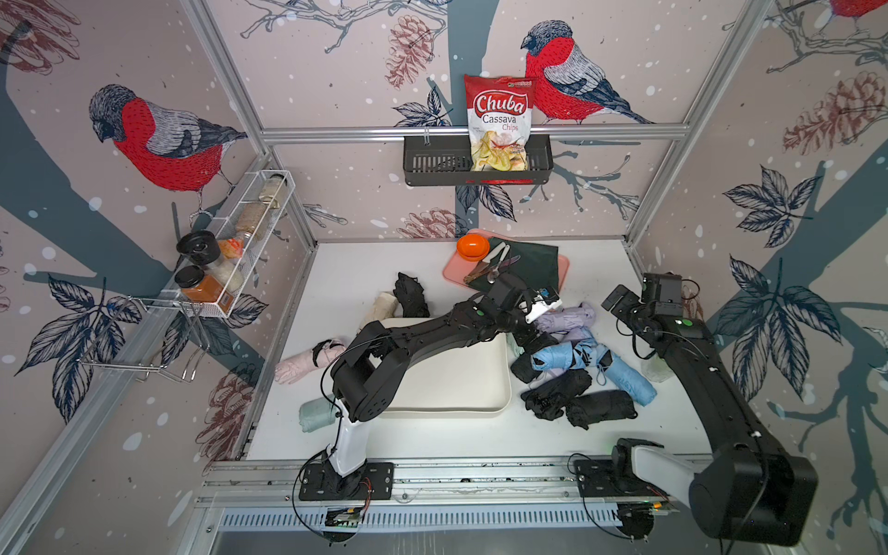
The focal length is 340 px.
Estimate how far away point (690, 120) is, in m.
0.918
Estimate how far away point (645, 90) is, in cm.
89.3
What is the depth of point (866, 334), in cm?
56.2
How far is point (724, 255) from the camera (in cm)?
83.7
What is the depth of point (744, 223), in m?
0.784
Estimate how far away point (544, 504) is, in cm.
72.4
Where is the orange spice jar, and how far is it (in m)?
(194, 284), 0.601 m
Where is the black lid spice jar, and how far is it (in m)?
(201, 247), 0.629 m
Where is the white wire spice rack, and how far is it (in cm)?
(209, 279), 63.2 cm
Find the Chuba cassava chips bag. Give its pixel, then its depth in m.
(499, 108), 0.827 m
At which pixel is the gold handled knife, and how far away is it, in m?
(484, 262), 1.156 m
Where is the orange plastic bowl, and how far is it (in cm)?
(470, 247), 115.2 cm
